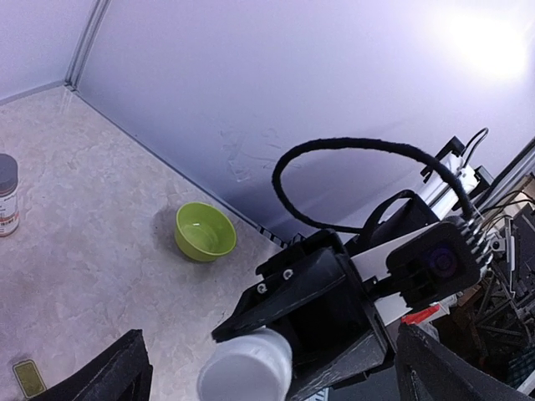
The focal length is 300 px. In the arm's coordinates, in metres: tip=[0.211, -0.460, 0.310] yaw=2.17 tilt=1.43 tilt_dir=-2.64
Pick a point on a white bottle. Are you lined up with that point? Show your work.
White bottle: at (247, 368)
Going straight down, the gripper lands at: (270, 348)
Error right in the picture: about -0.009 m
Error up in the picture: about -0.010 m
Picture right, in the arm's axes = (cos(yaw), sin(yaw)) = (cos(2.17), sin(2.17)) = (-0.564, 0.826)
Picture up, in the arm's axes = (-sin(yaw), cos(yaw)) = (-0.826, -0.564)
Move = error right * picture right + error up * picture up = -0.009 * (-0.564, 0.826) + (-0.010) * (-0.826, -0.564) = (0.013, -0.002) m
Target = tip + move = (0.211, -0.460) + (0.013, -0.002) = (0.224, -0.462) m
Length of the move = sqrt(0.013^2 + (-0.002)^2) = 0.013 m
Lined up (within 0.02 m)? 0.013 < 0.02, so yes
